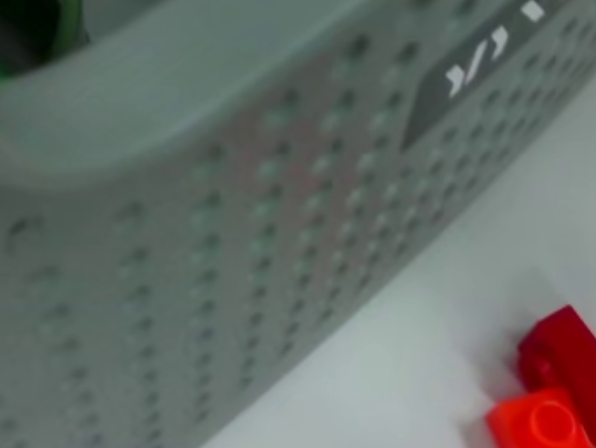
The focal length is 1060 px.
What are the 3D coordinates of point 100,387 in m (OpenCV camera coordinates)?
(-0.026, 0.021, 0.137)

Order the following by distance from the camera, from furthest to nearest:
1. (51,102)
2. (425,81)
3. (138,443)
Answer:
1. (138,443)
2. (425,81)
3. (51,102)

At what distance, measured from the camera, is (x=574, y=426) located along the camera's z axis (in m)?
0.222

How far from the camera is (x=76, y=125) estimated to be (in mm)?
73

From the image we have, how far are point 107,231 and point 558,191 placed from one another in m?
0.176

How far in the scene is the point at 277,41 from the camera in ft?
0.263

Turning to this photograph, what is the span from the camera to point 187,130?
0.250 ft

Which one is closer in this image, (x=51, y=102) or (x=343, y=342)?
(x=51, y=102)

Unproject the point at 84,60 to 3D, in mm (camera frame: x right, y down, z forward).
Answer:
(-15, -12, 76)

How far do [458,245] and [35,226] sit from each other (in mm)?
170

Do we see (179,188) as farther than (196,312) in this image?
No

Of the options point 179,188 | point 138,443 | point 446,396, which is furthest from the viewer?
point 446,396

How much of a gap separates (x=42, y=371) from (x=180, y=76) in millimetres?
53

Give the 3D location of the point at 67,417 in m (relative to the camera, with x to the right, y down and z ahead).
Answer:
(-0.030, 0.025, 0.136)

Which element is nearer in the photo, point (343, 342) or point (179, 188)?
point (179, 188)

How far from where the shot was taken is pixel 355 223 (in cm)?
16.7

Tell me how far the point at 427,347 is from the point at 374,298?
16 mm

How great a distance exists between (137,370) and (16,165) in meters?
0.080

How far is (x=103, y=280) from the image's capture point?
11.1 cm

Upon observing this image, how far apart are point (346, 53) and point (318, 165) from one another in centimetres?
2.4

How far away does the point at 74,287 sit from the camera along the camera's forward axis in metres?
0.107

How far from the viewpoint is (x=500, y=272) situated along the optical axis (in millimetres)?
249

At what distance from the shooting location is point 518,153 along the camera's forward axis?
0.811 feet
